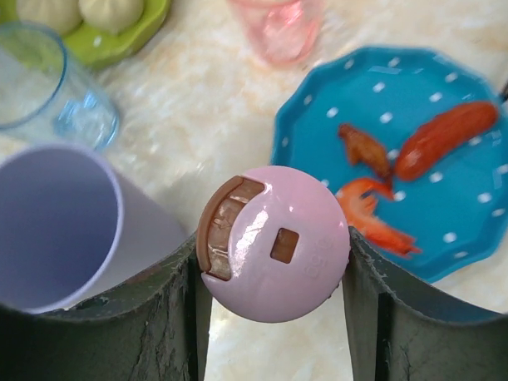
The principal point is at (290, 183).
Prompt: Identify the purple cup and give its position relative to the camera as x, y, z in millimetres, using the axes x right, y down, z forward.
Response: -150, 31, 235

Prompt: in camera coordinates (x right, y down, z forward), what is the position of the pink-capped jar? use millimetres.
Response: -5, 19, 104

